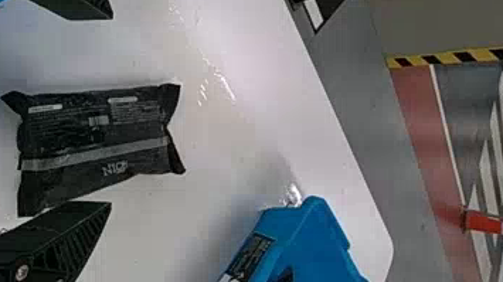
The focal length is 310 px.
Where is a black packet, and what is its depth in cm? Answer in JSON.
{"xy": [94, 139], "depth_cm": 23.2}
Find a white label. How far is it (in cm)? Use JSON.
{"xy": [47, 108], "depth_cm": 21.4}
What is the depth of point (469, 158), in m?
4.078
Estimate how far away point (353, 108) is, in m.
2.061
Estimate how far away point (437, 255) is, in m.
3.247
